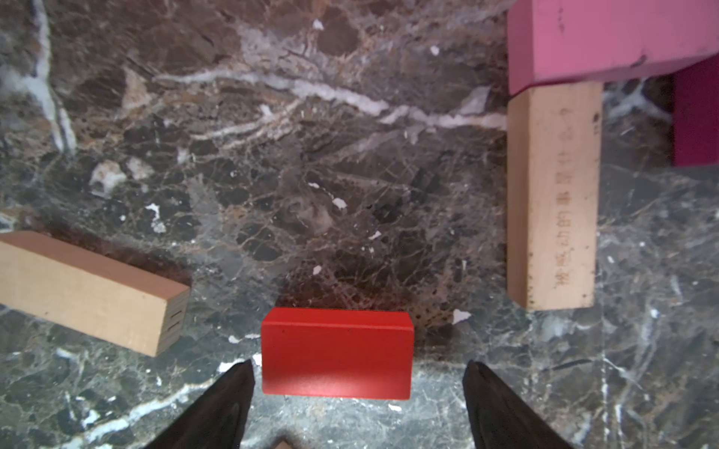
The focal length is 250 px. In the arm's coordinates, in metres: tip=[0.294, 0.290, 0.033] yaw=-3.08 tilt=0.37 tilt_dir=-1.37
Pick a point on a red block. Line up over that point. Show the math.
Red block: pixel (336, 354)
Spot straight below the gripper: (357, 374)
Error right in the image ≈ -0.009 m
Error up in the image ≈ 0.008 m
Image right, in the arm's axes = (cos(yaw), sin(yaw)) = (cos(-3.08), sin(-3.08)) = (-0.998, -0.062)
Image up, in the arm's axes = (-sin(yaw), cos(yaw)) = (0.062, -0.998)
Move = error right · image right + error up · image up = -0.009 · (-0.998, -0.062) + 0.008 · (0.062, -0.998) = (0.009, -0.007) m
Goal = tip + move = (0.294, 0.290) + (0.009, -0.007) = (0.303, 0.283) m
Length of the move = √(0.009² + (-0.007)²) = 0.011 m
Already lined up (within 0.02 m)? 0.011 < 0.02, so yes
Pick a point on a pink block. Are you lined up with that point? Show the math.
Pink block: pixel (607, 38)
Spot straight below the gripper: (357, 374)
Error right in the image ≈ 0.081 m
Error up in the image ≈ 0.111 m
Image right, in the arm's axes = (cos(yaw), sin(yaw)) = (cos(-3.08), sin(-3.08)) = (-0.998, -0.062)
Image up, in the arm's axes = (-sin(yaw), cos(yaw)) = (0.062, -0.998)
Move = error right · image right + error up · image up = 0.081 · (-0.998, -0.062) + 0.111 · (0.062, -0.998) = (-0.074, -0.116) m
Goal = tip + move = (0.294, 0.290) + (-0.074, -0.116) = (0.220, 0.174) m
Length of the move = √((-0.074)² + (-0.116)²) = 0.138 m
Lined up (within 0.02 m)? 0.138 ≥ 0.02, so no
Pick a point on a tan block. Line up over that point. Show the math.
Tan block: pixel (553, 195)
Spot straight below the gripper: (357, 374)
Error right in the image ≈ 0.069 m
Error up in the image ≈ 0.064 m
Image right, in the arm's axes = (cos(yaw), sin(yaw)) = (cos(-3.08), sin(-3.08)) = (-0.998, -0.062)
Image up, in the arm's axes = (-sin(yaw), cos(yaw)) = (0.062, -0.998)
Move = error right · image right + error up · image up = 0.069 · (-0.998, -0.062) + 0.064 · (0.062, -0.998) = (-0.065, -0.068) m
Goal = tip + move = (0.294, 0.290) + (-0.065, -0.068) = (0.229, 0.222) m
Length of the move = √((-0.065)² + (-0.068)²) = 0.094 m
Already lined up (within 0.02 m)? 0.094 ≥ 0.02, so no
